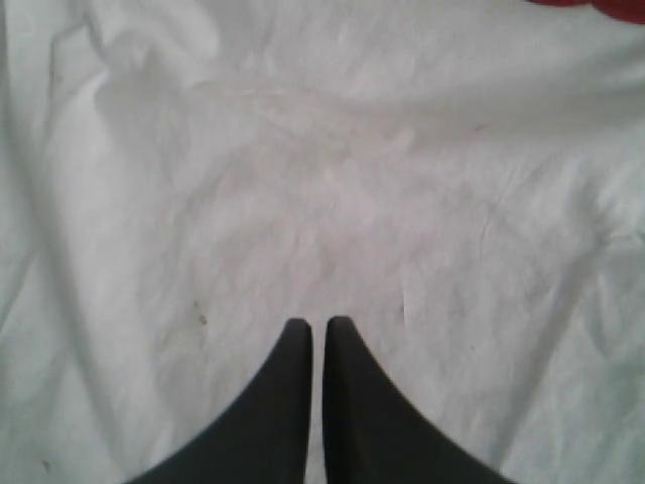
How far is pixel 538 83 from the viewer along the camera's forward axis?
0.667 feet

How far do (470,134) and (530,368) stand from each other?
0.314 feet

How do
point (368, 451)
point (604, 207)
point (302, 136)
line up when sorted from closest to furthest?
point (368, 451), point (604, 207), point (302, 136)

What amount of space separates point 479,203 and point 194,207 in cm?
13.0

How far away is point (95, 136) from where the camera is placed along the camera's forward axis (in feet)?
0.829

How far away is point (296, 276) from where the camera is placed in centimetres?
22.1

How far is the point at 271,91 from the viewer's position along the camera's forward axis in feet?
0.766

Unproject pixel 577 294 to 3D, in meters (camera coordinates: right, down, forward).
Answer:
(0.098, 0.028, 0.191)

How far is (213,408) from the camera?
22.5 cm

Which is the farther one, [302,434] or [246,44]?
[246,44]

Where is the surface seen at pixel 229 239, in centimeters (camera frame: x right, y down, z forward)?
(-4.2, 0.9, 23.1)

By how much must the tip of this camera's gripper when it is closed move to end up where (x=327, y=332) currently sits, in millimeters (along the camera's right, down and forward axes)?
(2, -8, -14)

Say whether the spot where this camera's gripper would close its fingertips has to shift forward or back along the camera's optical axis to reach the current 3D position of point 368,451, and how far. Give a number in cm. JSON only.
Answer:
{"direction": "back", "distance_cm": 5.4}

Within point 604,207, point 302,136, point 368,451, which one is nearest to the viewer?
point 368,451

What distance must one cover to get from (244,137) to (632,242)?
166mm

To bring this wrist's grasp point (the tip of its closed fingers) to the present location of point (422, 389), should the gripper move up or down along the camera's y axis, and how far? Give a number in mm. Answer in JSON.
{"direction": "down", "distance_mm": 36}

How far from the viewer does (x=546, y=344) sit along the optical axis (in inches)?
7.54

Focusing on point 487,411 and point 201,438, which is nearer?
point 201,438

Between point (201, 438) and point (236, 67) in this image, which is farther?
point (236, 67)

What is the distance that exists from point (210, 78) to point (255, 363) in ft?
0.448

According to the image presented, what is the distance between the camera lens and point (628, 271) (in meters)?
0.186

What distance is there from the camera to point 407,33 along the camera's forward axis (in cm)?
21.9

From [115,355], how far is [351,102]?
16.3cm

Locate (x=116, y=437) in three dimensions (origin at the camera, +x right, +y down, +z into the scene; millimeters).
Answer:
(-95, 101, 235)

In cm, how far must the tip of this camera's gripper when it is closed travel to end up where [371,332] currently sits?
9.3

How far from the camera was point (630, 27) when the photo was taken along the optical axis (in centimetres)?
19.5

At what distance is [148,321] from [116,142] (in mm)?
90
